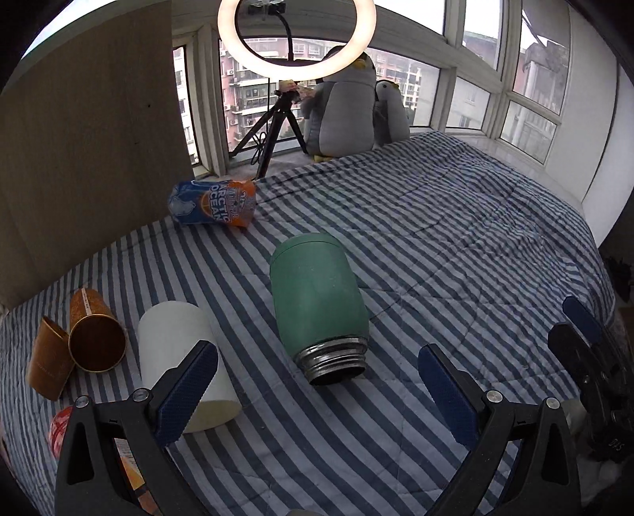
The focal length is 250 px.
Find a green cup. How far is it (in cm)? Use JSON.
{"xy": [317, 294], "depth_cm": 18.6}
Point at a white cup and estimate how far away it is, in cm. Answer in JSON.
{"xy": [178, 349], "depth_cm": 14.7}
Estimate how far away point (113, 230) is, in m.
0.32
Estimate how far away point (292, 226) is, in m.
0.34
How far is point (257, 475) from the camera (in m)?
0.14
